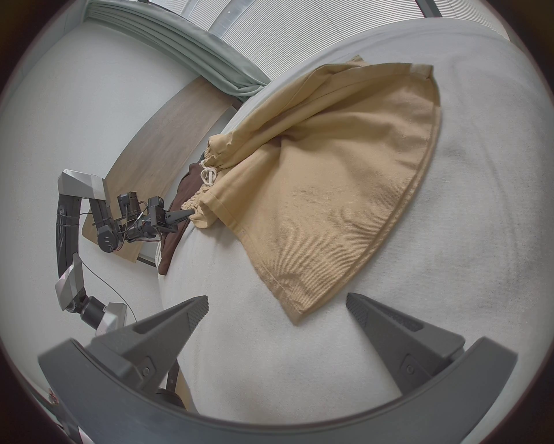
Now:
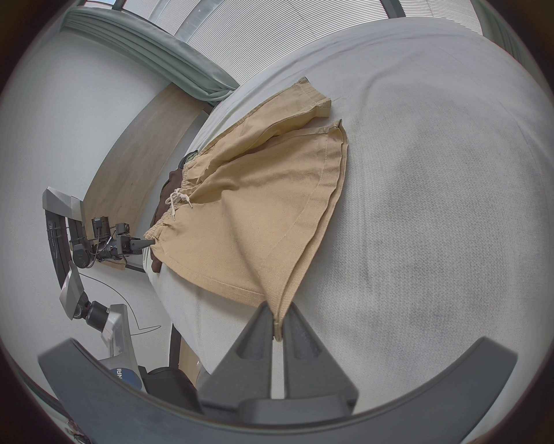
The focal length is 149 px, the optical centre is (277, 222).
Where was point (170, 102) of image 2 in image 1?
[198, 95]
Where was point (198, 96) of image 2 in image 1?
[227, 90]
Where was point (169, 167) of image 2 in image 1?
[193, 160]
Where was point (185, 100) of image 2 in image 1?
[213, 94]
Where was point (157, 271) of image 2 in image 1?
[164, 273]
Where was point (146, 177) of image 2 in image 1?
[167, 169]
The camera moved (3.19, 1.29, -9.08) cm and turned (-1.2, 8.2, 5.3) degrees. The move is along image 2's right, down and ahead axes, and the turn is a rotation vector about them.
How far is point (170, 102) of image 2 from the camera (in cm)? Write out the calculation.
In image 1: (198, 95)
Lens distortion: too large to triangulate
Estimated depth: about 82.4 cm
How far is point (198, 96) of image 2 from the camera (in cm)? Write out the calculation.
In image 1: (227, 90)
Lens distortion: too large to triangulate
Estimated depth: about 91.7 cm
